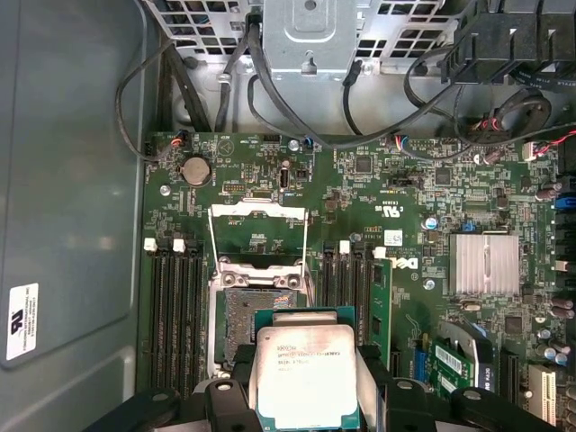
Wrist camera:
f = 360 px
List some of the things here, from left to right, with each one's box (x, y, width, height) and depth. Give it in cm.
- black cable: [115, 40, 58, 122]; 22.7 cm
- green computer motherboard: [137, 133, 435, 292]; 25.8 cm
- black memory slot: [149, 256, 15, 130]; 25.7 cm
- black memory slot: [162, 255, 13, 132]; 26.0 cm
- black cable: [166, 45, 46, 87]; 27.7 cm
- black memory slot: [179, 259, 15, 140]; 25.6 cm
- black memory slot: [189, 255, 15, 133]; 25.9 cm
- black cable: [214, 34, 34, 98]; 28.1 cm
- black cable: [248, 75, 57, 65]; 21.7 cm
- black cable: [248, 24, 210, 125]; 19.5 cm
- black memory slot: [320, 252, 14, 54]; 25.6 cm
- black cable: [342, 60, 21, 76]; 26.6 cm
- black cable: [403, 46, 51, 76]; 25.0 cm
- silver heatsink: [450, 234, 69, 61]; 24.6 cm
- black cable: [510, 67, 66, 26]; 19.8 cm

